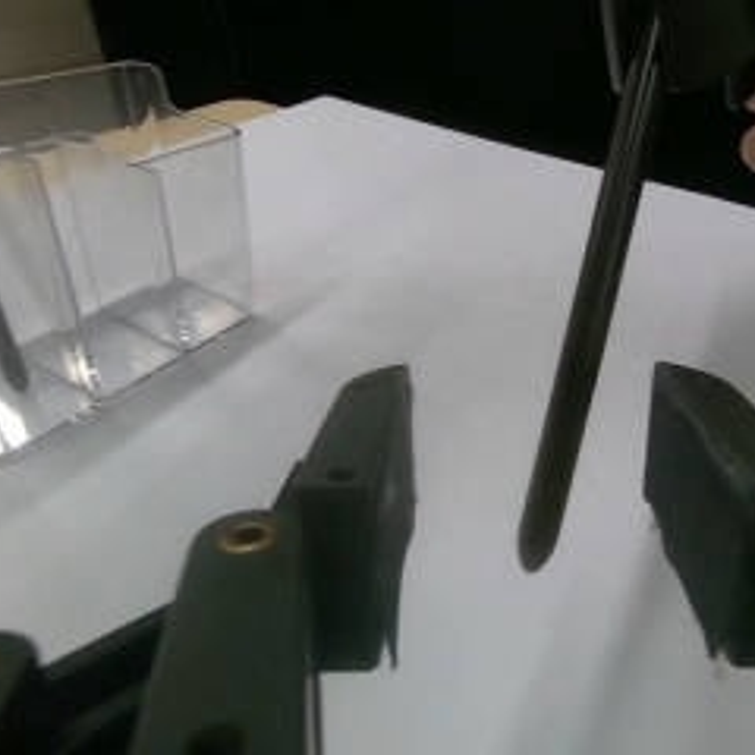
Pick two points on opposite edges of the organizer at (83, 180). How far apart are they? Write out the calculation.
Actual span ≈ 12.2 cm
Edge pixels: (4, 84), (60, 426)
Span in pixels = √((60 − 4)² + (426 − 84)²) = 347 px
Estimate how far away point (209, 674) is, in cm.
5.2
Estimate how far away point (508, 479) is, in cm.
24.9
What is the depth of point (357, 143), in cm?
51.4
